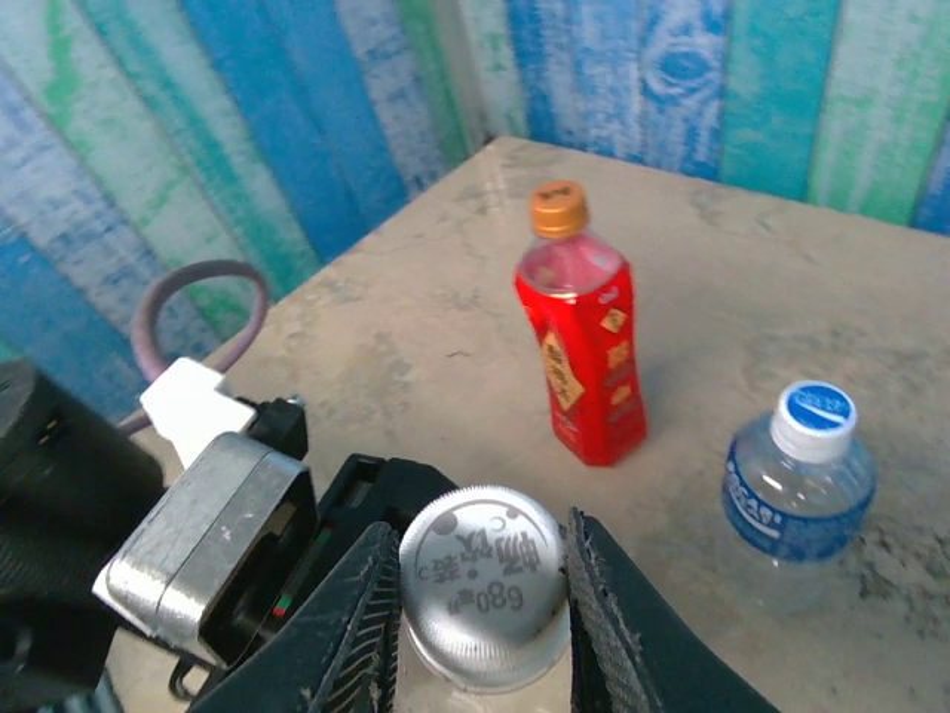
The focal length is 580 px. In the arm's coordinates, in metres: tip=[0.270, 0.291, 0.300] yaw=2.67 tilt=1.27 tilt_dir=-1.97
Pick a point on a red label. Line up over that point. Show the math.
Red label: pixel (585, 333)
Spot straight below the gripper: below the picture
Offset right in the picture ~ 0.023 m
Offset up in the picture ~ 0.196 m
Picture right, in the arm's axes = (cos(yaw), sin(yaw)) = (cos(2.67), sin(2.67)) = (-0.891, 0.454)
Picture up, in the arm's axes = (-sin(yaw), cos(yaw)) = (-0.454, -0.891)
Move = offset right * picture right + offset up * picture up = 0.023 * (-0.891, 0.454) + 0.196 * (-0.454, -0.891) = (-0.109, -0.164) m
Target = tip + move = (0.270, 0.291) + (-0.109, -0.164) = (0.161, 0.127) m
Distance to move = sqrt((-0.109)**2 + (-0.164)**2) = 0.197 m
Lined up before the move (within 0.02 m)? 0.197 >= 0.02, so no
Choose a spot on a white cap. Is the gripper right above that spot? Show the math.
White cap: pixel (817, 416)
Spot straight below the gripper: below the picture
Offset right in the picture ~ 0.112 m
Offset up in the picture ~ 0.109 m
Picture right, in the arm's axes = (cos(yaw), sin(yaw)) = (cos(2.67), sin(2.67)) = (-0.891, 0.454)
Picture up, in the arm's axes = (-sin(yaw), cos(yaw)) = (-0.454, -0.891)
Move = offset right * picture right + offset up * picture up = 0.112 * (-0.891, 0.454) + 0.109 * (-0.454, -0.891) = (-0.149, -0.046) m
Target = tip + move = (0.270, 0.291) + (-0.149, -0.046) = (0.121, 0.245) m
Distance to move = sqrt((-0.149)**2 + (-0.046)**2) = 0.156 m
Lined up (within 0.02 m)? 0.156 >= 0.02, so no
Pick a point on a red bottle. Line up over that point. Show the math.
Red bottle: pixel (572, 281)
Spot straight below the gripper: below the picture
Offset right in the picture ~ 0.020 m
Offset up in the picture ~ 0.205 m
Picture right, in the arm's axes = (cos(yaw), sin(yaw)) = (cos(2.67), sin(2.67)) = (-0.891, 0.454)
Picture up, in the arm's axes = (-sin(yaw), cos(yaw)) = (-0.454, -0.891)
Move = offset right * picture right + offset up * picture up = 0.020 * (-0.891, 0.454) + 0.205 * (-0.454, -0.891) = (-0.111, -0.174) m
Target = tip + move = (0.270, 0.291) + (-0.111, -0.174) = (0.159, 0.117) m
Distance to move = sqrt((-0.111)**2 + (-0.174)**2) = 0.206 m
Lined up before the move (within 0.02 m)? 0.206 >= 0.02, so no
